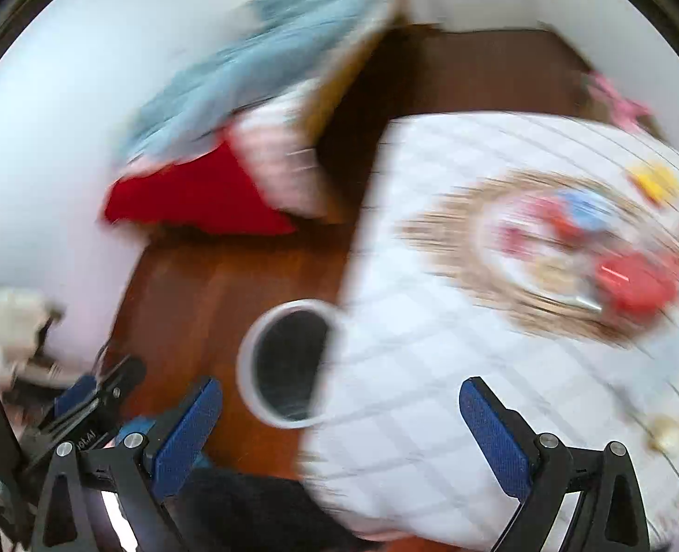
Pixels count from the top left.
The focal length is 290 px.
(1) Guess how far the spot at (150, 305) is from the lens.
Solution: 1.387 m
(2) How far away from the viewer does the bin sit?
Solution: 0.641 m
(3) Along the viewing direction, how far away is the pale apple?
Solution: No pale apple in view, so I can't say.
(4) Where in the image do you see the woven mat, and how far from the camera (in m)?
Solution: (462, 241), 0.296 m
